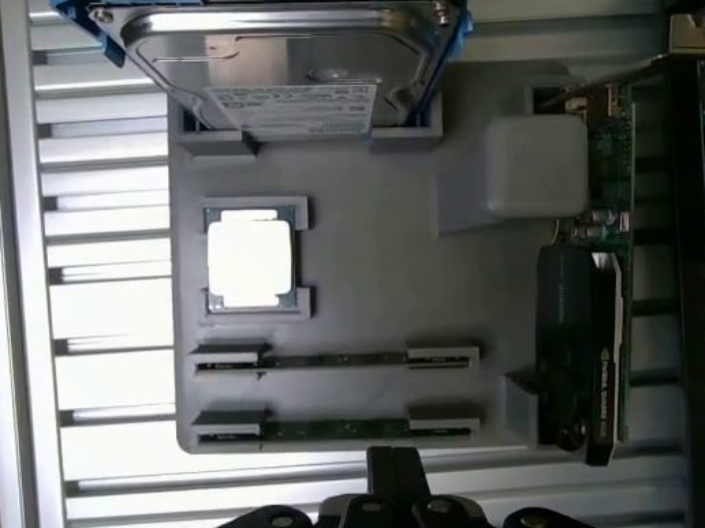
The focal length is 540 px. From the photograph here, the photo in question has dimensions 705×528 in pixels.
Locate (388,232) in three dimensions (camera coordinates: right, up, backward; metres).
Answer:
(0.019, 0.017, -0.289)

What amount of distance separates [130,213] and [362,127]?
138mm

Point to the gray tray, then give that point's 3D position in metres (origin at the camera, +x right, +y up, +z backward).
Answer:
(365, 281), at (0.007, -0.010, -0.289)

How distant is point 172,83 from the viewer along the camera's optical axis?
0.607 ft

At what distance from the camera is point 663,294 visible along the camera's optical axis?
296mm

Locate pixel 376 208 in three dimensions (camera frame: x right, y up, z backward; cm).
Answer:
(1.3, 3.0, -28.8)

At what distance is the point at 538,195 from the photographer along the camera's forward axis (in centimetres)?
15.1

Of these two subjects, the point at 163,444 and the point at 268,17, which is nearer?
the point at 268,17

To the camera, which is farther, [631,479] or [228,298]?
[631,479]

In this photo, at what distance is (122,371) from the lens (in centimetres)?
29.5

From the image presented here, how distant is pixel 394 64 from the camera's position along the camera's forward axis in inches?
6.74

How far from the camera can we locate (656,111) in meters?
0.293

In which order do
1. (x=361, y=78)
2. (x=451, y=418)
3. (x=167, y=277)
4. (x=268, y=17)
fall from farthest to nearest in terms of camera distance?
(x=167, y=277)
(x=451, y=418)
(x=361, y=78)
(x=268, y=17)

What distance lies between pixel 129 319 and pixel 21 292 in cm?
6.4

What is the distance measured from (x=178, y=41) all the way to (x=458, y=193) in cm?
12.6

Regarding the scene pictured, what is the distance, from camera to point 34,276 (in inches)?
11.59

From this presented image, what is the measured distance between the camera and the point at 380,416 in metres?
0.290

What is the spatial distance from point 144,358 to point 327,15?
221mm
